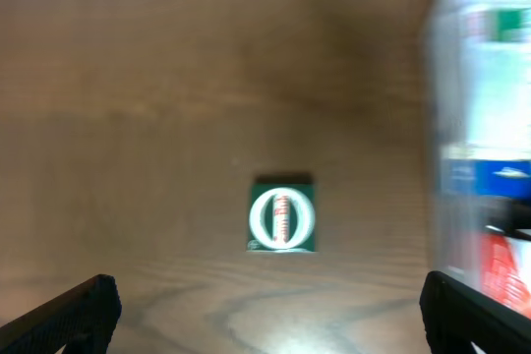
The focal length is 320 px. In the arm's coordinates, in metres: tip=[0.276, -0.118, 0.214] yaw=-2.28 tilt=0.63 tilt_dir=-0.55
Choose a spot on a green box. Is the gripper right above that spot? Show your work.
Green box: at (282, 217)
Going straight down, the gripper lands at: (285, 250)
Offset right in the image ≈ -0.003 m
Offset up in the image ≈ 0.029 m
Image right, in the arm's axes = (cos(yaw), sin(yaw)) = (cos(-2.28), sin(-2.28)) = (-0.651, -0.759)
Image up, in the arm's axes = (-sin(yaw), cos(yaw)) = (0.759, -0.651)
Move = offset right * image right + offset up * image up = -0.003 * (-0.651, -0.759) + 0.029 * (0.759, -0.651) = (0.024, -0.017) m
Goal = tip + move = (0.276, -0.118) + (0.024, -0.017) = (0.300, -0.135) m
Distance to move = sqrt(0.024^2 + (-0.017)^2) = 0.029 m
Lined up (within 0.02 m)? 0.029 >= 0.02, so no
